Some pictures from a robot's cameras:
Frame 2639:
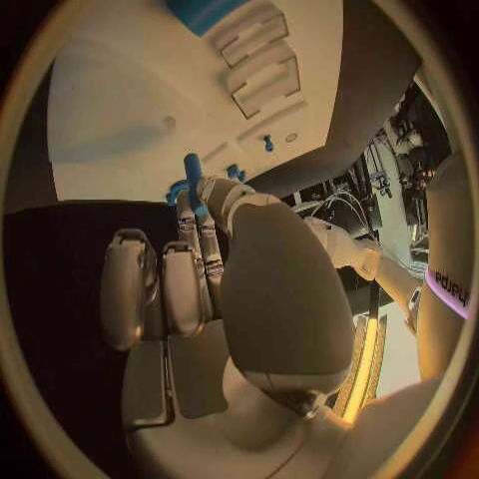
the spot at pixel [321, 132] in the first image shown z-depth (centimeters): 21
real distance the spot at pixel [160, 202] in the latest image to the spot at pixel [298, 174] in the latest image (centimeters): 43
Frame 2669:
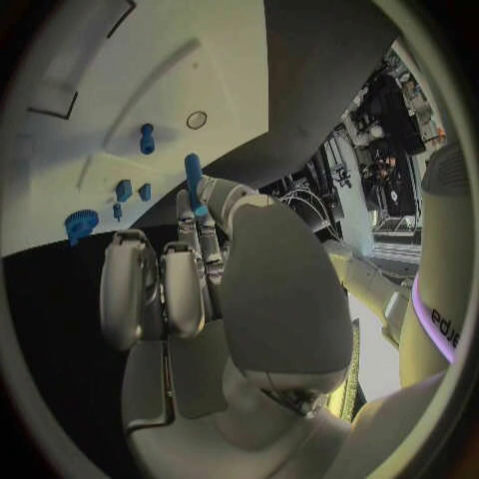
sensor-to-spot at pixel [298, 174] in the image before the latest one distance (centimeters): 42
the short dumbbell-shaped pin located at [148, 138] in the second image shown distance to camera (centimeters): 9
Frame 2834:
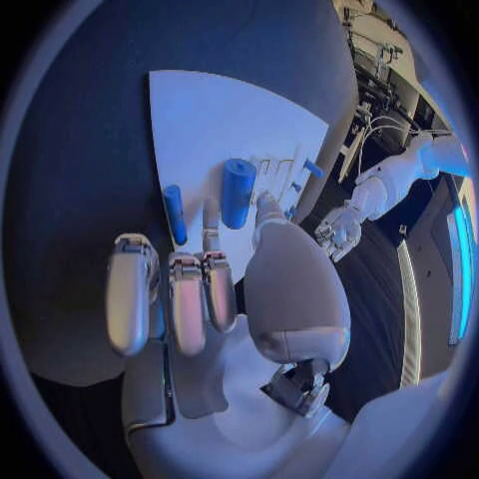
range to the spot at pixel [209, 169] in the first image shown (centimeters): 24
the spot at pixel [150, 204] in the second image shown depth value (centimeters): 25
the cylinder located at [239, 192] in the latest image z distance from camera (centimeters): 13
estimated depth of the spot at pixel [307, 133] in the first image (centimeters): 20
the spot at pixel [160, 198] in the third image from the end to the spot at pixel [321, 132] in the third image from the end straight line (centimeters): 36
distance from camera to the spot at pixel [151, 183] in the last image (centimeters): 9
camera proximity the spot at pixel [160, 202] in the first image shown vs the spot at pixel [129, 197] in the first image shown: spot at pixel [129, 197] in the first image shown
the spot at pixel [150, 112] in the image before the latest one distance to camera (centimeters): 8
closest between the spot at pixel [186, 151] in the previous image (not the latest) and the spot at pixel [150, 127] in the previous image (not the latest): spot at pixel [150, 127] in the previous image (not the latest)
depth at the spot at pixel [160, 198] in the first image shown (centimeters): 27
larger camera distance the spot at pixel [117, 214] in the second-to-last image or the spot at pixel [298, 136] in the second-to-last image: spot at pixel [298, 136] in the second-to-last image
